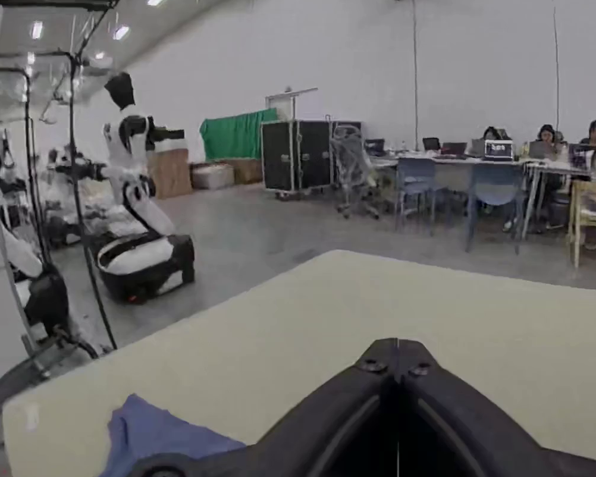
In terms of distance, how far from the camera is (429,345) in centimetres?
79.4

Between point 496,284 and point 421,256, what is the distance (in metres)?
1.76

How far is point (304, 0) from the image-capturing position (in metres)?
6.19

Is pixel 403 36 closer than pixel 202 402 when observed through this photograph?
No

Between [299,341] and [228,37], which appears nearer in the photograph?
[299,341]

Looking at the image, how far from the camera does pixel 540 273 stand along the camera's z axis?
6.660ft

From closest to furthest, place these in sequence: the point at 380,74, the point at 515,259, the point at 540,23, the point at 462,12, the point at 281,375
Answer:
the point at 281,375, the point at 515,259, the point at 540,23, the point at 462,12, the point at 380,74

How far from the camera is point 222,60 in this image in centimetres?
722.4

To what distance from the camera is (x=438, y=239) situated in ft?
10.12

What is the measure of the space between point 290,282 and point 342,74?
581.2cm

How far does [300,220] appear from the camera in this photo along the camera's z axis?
14.408ft

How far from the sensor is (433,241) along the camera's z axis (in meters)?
3.06

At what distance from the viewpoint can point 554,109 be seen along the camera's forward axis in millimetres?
3885

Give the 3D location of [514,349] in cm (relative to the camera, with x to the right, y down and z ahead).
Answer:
(51.3, 29.3, 69.2)

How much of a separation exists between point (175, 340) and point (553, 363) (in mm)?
1015

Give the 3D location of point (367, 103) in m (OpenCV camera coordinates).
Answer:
(1.195, -2.478, 5.812)

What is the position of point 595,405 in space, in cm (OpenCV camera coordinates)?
(55.0, 36.3, 43.7)

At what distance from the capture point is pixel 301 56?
646.8 cm

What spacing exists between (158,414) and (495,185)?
312.9 centimetres

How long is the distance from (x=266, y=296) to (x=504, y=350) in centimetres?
79.5

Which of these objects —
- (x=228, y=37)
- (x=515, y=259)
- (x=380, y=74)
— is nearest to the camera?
(x=515, y=259)

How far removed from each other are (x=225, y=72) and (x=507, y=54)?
6032mm

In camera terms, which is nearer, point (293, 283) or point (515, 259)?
point (293, 283)
